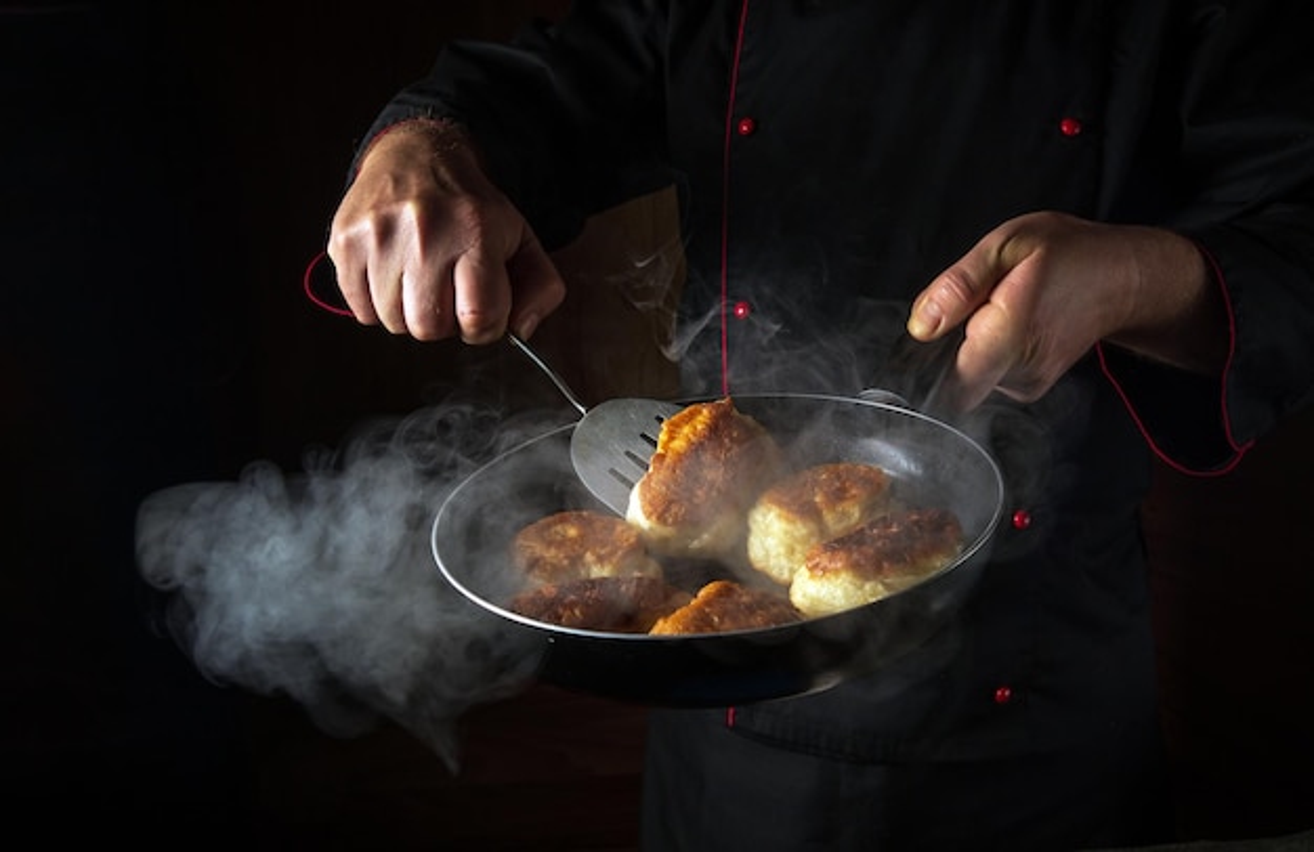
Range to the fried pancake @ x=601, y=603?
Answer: Approx. 87.2cm.
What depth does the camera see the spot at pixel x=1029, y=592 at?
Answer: Approx. 111.9cm.
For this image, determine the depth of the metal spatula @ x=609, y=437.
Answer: Approx. 98.3cm.
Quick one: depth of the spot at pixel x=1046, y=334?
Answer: Approx. 89.3cm.
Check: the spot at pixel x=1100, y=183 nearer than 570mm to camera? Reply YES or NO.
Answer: NO.
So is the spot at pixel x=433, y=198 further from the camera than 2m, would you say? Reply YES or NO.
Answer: NO.
